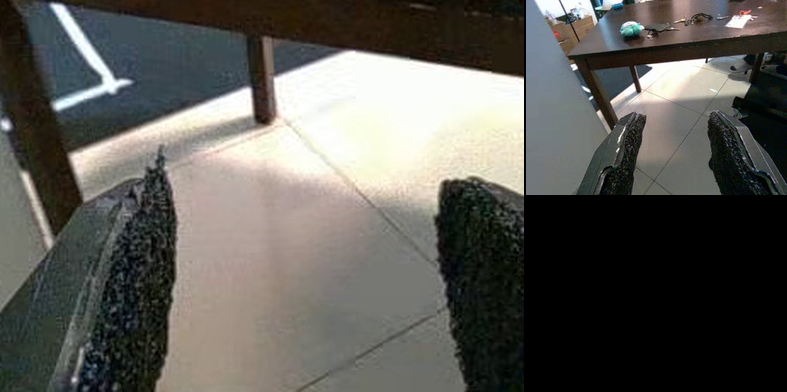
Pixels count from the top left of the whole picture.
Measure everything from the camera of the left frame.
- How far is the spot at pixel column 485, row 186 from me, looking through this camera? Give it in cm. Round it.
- 10 centimetres
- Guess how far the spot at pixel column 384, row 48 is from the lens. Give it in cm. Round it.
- 50 centimetres
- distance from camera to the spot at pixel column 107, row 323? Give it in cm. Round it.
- 8 centimetres
